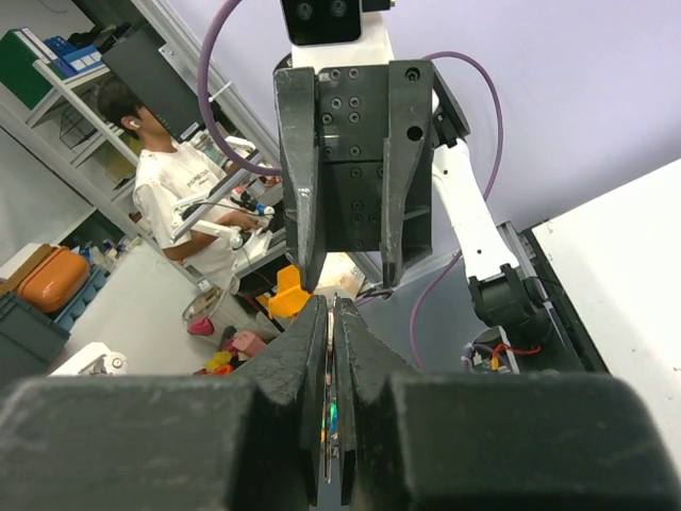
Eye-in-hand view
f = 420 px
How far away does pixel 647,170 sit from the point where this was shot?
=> Approximately 30.1 inches
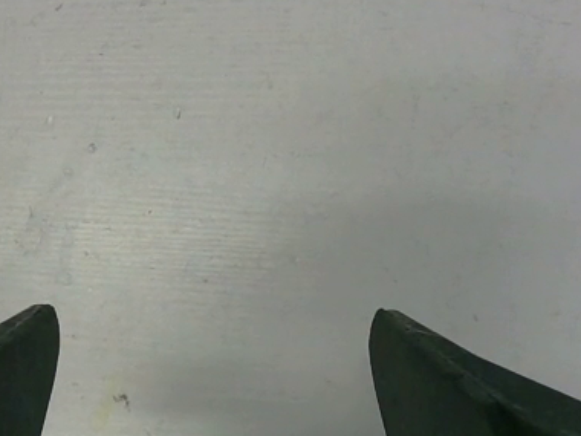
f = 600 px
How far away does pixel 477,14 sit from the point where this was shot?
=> Approximately 10.0 inches
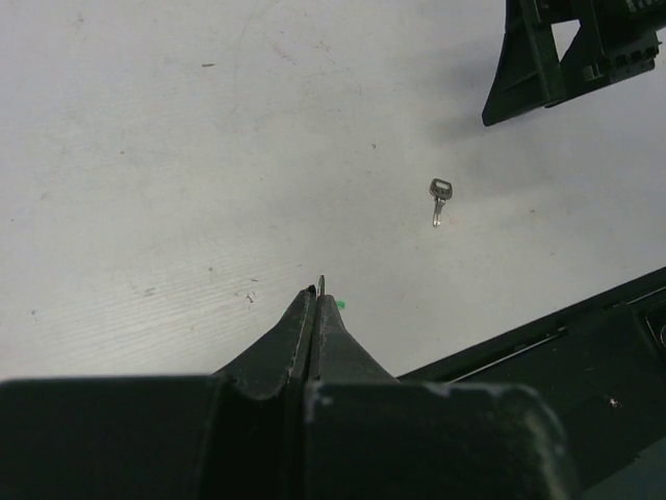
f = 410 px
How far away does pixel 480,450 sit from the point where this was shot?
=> Approximately 1.2 inches
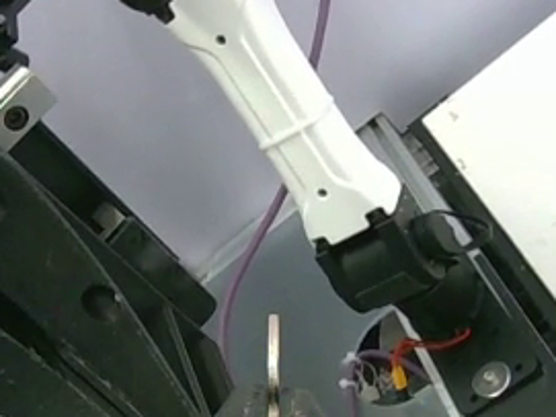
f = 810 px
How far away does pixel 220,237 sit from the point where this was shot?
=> Approximately 36.2 inches
